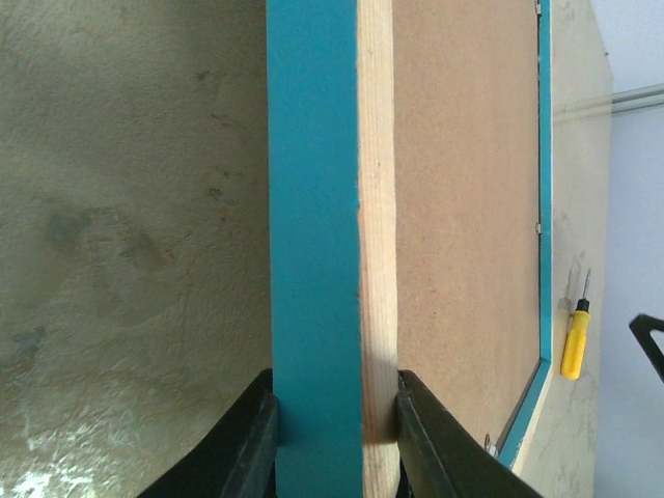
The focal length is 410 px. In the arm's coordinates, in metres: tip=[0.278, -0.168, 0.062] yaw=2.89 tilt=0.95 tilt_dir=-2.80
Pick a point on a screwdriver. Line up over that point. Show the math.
Screwdriver: at (575, 347)
Spot straight below the gripper: (218, 360)
Gap right in the image ≈ 0.444 m
Gap up in the image ≈ -0.067 m (as if seen from straight overhead; perspective puts the point's pixel above the landing spot)
Image right, in the arm's axes = (cos(yaw), sin(yaw)) = (cos(2.89), sin(2.89)) = (-0.969, 0.249)
Image up, in the arm's axes = (-sin(yaw), cos(yaw)) = (-0.249, -0.969)
Move = gap right × image right + gap up × image up = 0.444 × (-0.969, 0.249) + (-0.067) × (-0.249, -0.969) = (-0.414, 0.175) m
Target = tip + move = (0.278, -0.168) + (-0.414, 0.175) = (-0.136, 0.007) m
Length of the move = √((-0.414)² + 0.175²) = 0.449 m
Lined up before the move (within 0.02 m)? 0.449 ≥ 0.02, so no
